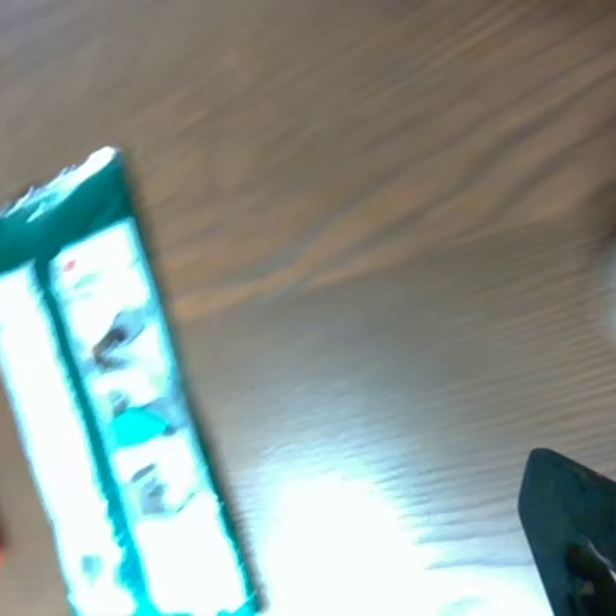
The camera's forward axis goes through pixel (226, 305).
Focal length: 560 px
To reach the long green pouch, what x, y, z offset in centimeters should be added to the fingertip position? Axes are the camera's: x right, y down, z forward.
(-4.9, 12.2, 25.9)
